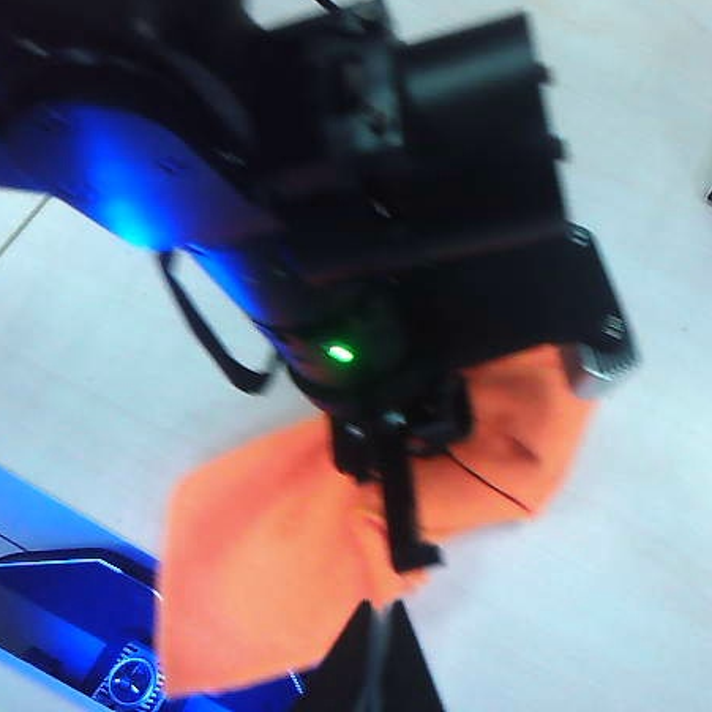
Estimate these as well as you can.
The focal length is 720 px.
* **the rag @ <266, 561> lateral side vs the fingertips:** left
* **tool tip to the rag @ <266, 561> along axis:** 172 mm
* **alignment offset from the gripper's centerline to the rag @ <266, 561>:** 81 mm to the left, 192 mm down
